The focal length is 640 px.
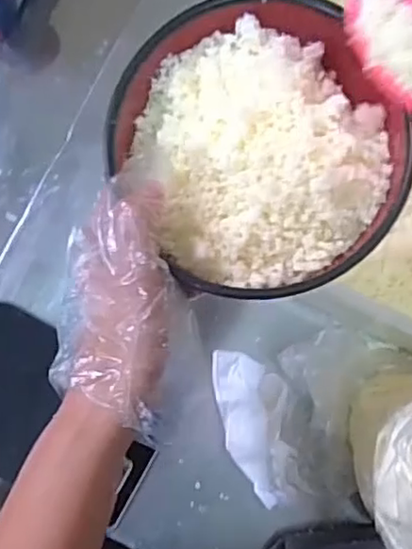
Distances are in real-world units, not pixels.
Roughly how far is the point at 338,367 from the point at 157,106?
276mm

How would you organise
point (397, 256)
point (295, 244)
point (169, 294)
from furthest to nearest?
point (397, 256)
point (295, 244)
point (169, 294)

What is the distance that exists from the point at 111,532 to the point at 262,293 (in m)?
0.286

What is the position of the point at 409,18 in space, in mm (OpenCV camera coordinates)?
(77, -96, 272)

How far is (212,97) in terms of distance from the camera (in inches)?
13.22

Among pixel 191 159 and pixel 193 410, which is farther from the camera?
pixel 193 410

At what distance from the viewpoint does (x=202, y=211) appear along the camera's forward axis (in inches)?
13.10

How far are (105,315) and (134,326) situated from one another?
18mm

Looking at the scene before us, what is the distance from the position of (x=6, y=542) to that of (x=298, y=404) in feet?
0.970

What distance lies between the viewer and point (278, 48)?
0.334m

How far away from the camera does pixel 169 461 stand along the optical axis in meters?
0.522

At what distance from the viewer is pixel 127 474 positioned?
1.665 ft

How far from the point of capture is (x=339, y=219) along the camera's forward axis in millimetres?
321

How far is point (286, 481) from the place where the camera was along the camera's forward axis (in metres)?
0.512

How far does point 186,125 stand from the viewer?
336 mm

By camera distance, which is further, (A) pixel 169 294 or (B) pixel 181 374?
(B) pixel 181 374

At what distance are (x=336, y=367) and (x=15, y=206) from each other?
0.311 meters

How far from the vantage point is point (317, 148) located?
319mm

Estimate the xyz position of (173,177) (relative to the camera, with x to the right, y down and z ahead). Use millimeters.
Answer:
(-17, -48, 337)

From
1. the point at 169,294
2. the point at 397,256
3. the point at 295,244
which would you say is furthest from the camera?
the point at 397,256

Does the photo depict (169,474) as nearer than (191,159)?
No

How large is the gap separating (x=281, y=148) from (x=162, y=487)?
316 mm

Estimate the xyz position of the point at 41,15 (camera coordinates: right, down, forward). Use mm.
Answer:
(-157, -240, 639)
